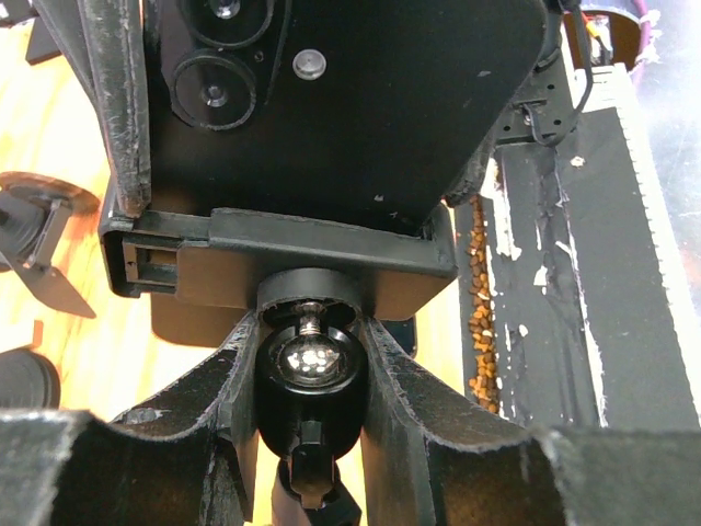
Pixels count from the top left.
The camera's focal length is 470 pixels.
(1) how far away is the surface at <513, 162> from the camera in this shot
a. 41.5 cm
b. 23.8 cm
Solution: a
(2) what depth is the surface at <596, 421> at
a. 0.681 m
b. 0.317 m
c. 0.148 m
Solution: b
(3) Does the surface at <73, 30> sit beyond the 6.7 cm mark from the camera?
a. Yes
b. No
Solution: a
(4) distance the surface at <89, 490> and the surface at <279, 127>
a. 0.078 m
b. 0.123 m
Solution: a
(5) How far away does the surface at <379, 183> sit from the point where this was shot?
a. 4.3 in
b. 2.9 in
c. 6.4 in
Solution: a
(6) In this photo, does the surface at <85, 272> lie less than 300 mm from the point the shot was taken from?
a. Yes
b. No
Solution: b
